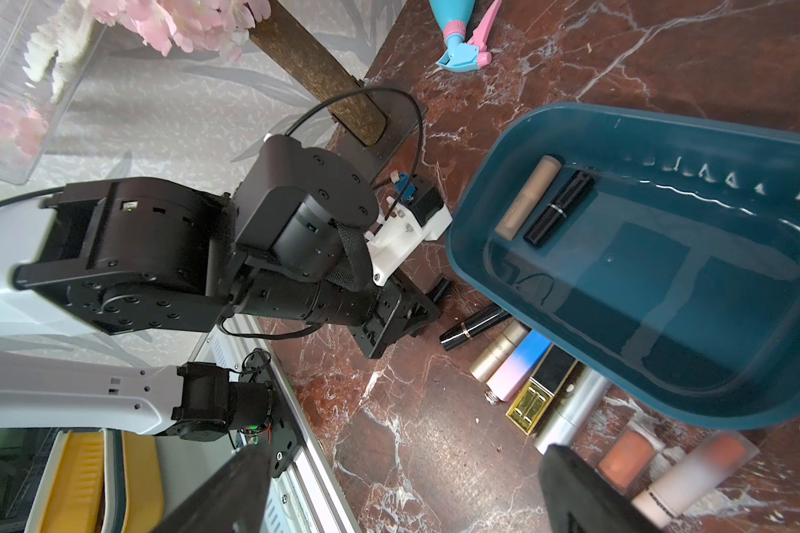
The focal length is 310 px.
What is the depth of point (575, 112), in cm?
26.0
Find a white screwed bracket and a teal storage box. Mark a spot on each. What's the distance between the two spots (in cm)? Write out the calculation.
White screwed bracket: at (399, 236), depth ≈ 27.3 cm
Teal storage box: at (689, 284), depth ≈ 23.5 cm
Gap across the image ≈ 22.3 cm
Depth gap = 27.3 − 23.5 = 3.8 cm
Total distance = √(gap across the image² + depth gap²) = √(22.3² + 3.8²) = 22.6 cm
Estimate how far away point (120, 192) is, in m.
0.18
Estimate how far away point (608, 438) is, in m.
0.24
